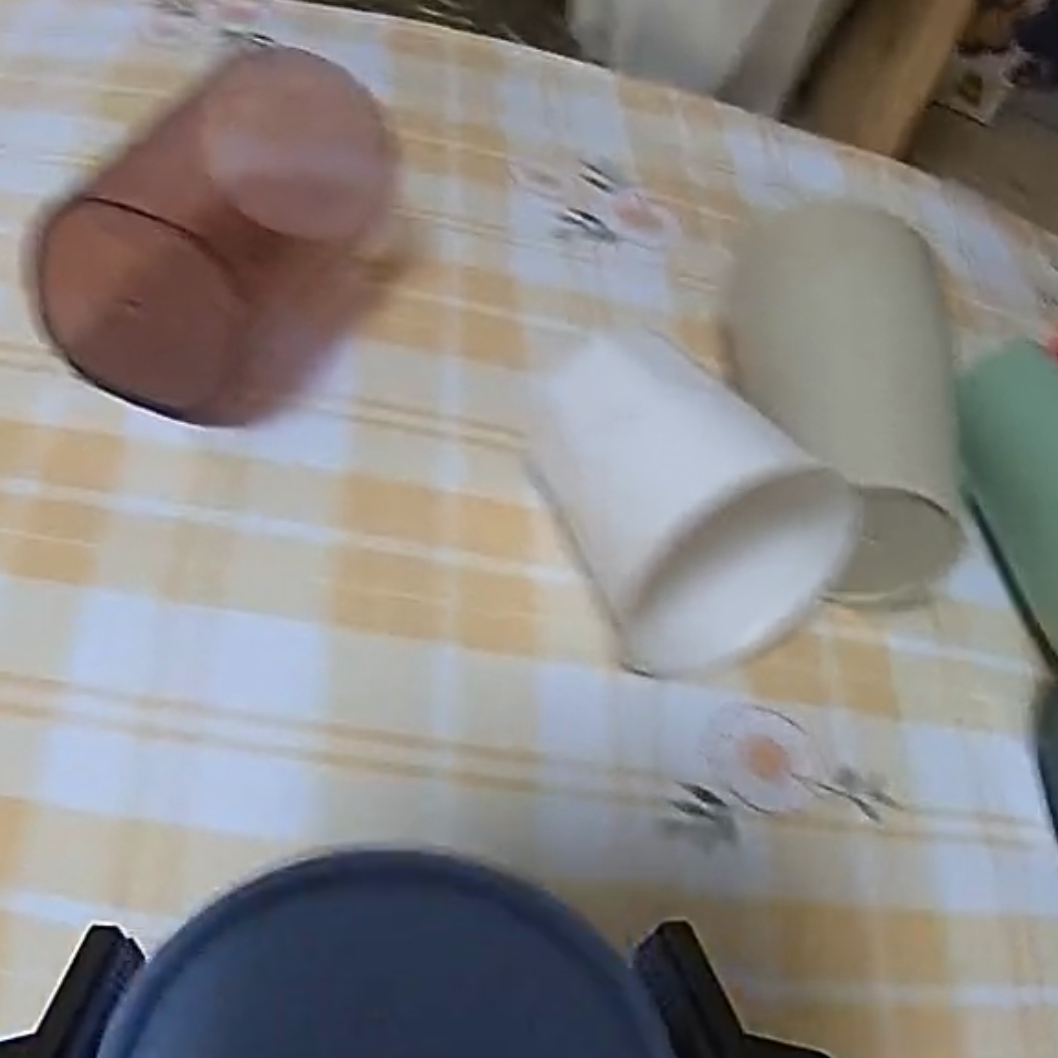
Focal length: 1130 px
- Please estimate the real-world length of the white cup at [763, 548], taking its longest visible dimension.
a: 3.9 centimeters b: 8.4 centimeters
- b
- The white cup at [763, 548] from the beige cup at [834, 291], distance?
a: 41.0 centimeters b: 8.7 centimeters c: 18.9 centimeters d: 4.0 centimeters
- b
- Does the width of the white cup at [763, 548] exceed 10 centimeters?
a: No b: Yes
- a
